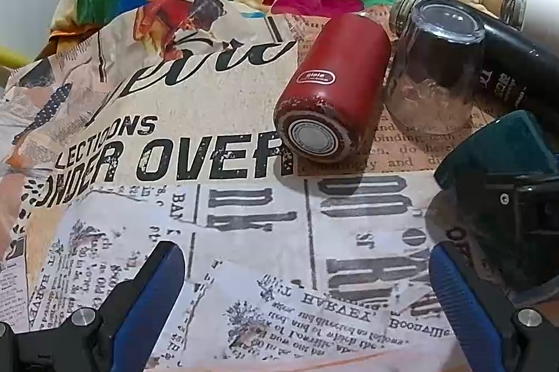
Measured across, the red bottle at 323,111 comes to 5.4 cm.
The range from the camera to the red bottle at 323,111 is 19.5 cm.
